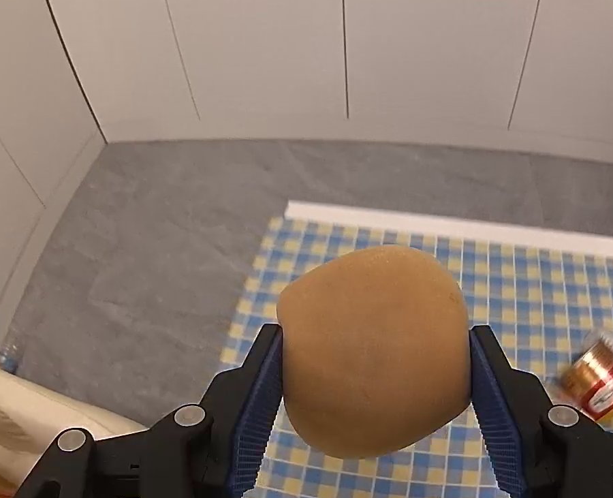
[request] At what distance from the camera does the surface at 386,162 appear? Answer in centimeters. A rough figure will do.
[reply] 116
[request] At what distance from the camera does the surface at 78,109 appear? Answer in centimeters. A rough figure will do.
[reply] 121
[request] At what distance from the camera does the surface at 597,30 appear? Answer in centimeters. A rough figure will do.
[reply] 75
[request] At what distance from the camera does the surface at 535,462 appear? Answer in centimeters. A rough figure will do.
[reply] 6
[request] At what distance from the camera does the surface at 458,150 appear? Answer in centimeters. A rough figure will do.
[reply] 115
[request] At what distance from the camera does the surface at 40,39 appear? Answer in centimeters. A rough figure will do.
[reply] 96
